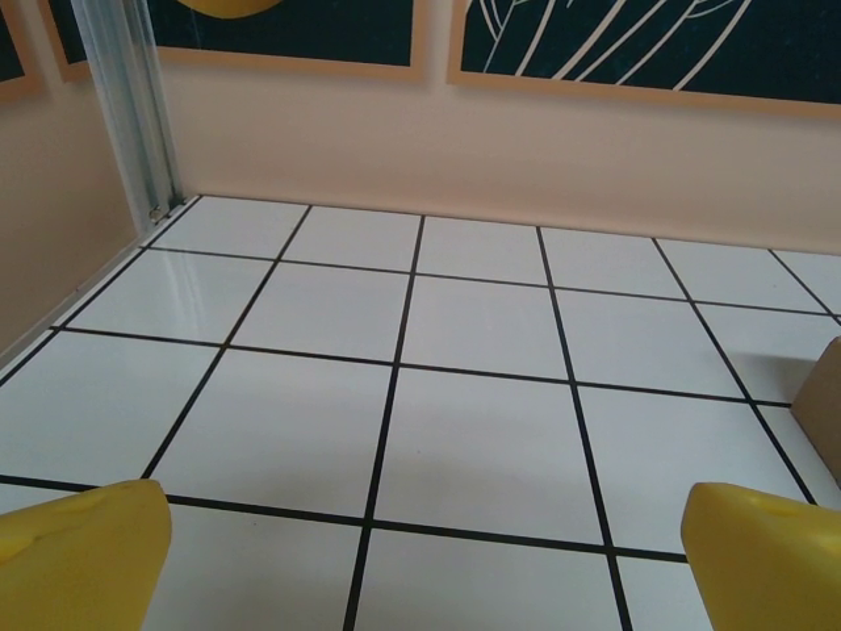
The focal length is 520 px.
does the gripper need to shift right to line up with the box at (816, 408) Yep.
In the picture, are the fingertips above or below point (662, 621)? The fingertips appear above point (662, 621) in the picture.
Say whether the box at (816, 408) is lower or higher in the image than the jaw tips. In the image, the box at (816, 408) appears higher than the jaw tips.
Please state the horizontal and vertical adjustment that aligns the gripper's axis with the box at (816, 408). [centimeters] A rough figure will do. Move 20 centimeters right and 9 centimeters down.
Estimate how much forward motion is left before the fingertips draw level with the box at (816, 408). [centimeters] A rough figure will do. Estimated 15 centimeters.
